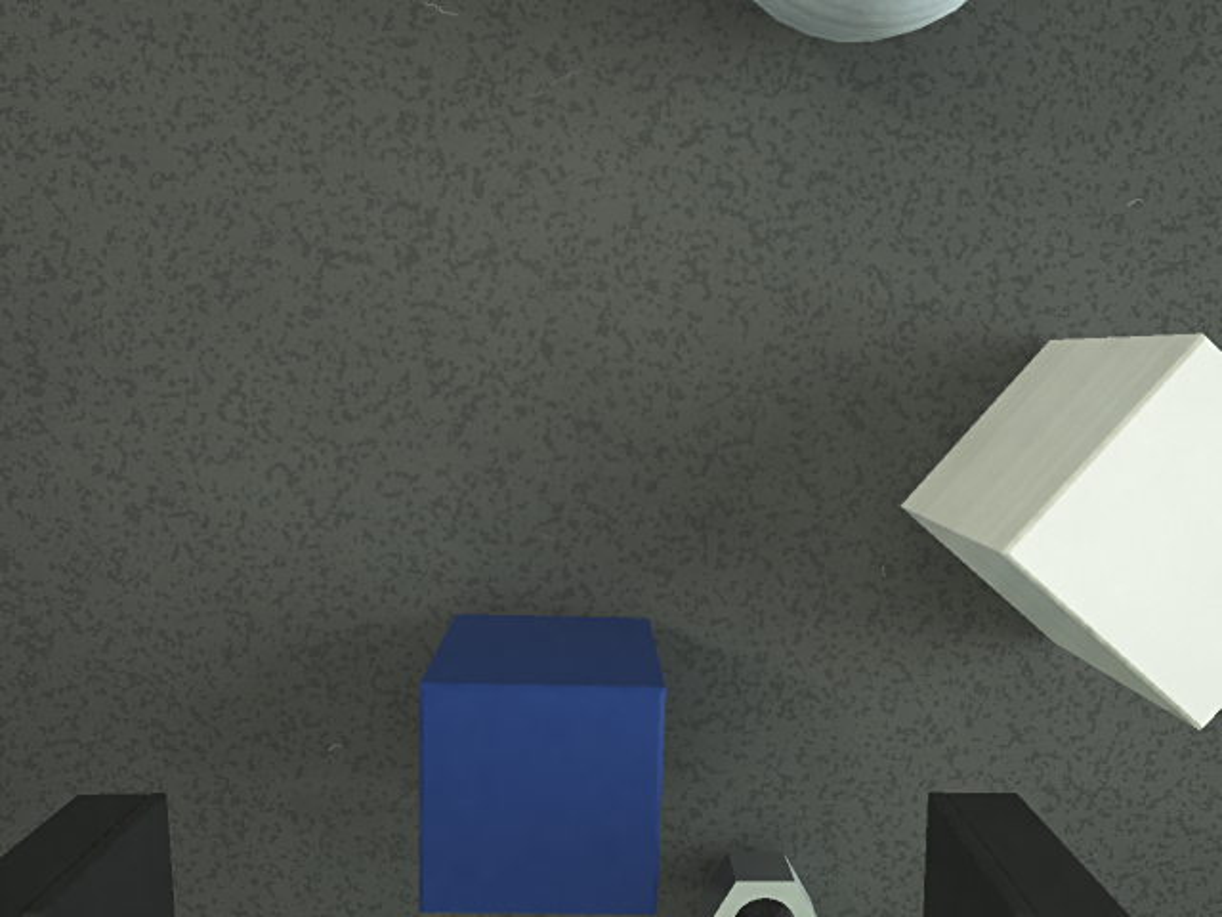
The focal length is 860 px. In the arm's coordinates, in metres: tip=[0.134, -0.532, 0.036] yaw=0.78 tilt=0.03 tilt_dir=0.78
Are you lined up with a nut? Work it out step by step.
Nut: at (755, 881)
Where the gripper would land: (553, 776)
Gap right in the picture ≈ 0.031 m
Gap up in the picture ≈ -0.014 m
Picture right, in the arm's axes = (cos(yaw), sin(yaw)) = (cos(0.78), sin(0.78)) = (0.711, 0.703)
Picture up, in the arm's axes = (-sin(yaw), cos(yaw)) = (-0.703, 0.711)
Move = gap right · picture right + gap up · picture up = 0.031 · (0.711, 0.703) + (-0.014) · (-0.703, 0.711) = (0.032, 0.012) m
New position = tip + move = (0.134, -0.532) + (0.032, 0.012) = (0.166, -0.520) m
Distance to move = √(0.032² + 0.012²) = 0.034 m
Lined up (within 0.02 m)? 0.034 ≥ 0.02, so no
